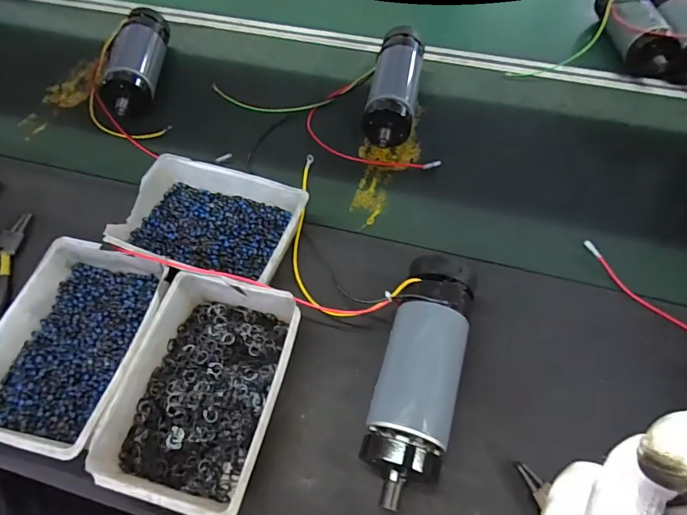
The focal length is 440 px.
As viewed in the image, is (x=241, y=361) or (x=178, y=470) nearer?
(x=178, y=470)

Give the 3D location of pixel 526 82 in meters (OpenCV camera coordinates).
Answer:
(0.308, -0.294, 0.738)

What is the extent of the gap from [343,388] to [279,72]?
0.62 meters

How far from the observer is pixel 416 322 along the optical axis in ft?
1.36

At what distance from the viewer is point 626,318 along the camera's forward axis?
1.653ft

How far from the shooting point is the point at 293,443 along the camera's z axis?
1.371 feet

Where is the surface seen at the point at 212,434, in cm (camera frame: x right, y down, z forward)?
(-12.3, 16.6, 41.4)

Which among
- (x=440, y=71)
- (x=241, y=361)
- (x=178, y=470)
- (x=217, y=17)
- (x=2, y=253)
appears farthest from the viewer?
(x=217, y=17)

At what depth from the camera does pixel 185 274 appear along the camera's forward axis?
0.46 metres

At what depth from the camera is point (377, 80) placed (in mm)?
669

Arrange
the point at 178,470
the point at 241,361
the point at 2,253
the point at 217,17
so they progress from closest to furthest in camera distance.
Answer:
the point at 178,470, the point at 241,361, the point at 2,253, the point at 217,17

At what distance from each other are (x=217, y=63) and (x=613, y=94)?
0.68m

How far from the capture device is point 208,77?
81.1 cm

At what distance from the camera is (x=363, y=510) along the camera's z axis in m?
0.39

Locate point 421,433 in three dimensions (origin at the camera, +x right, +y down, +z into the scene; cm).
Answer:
(6.6, 14.9, 37.2)

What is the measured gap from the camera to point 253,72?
82.2 centimetres

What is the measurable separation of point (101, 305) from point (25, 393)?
10.8 cm

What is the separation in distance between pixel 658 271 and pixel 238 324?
1.691 feet

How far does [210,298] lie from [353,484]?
245 millimetres

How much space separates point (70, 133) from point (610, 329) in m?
0.87

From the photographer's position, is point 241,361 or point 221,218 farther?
point 221,218

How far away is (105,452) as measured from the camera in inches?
15.14
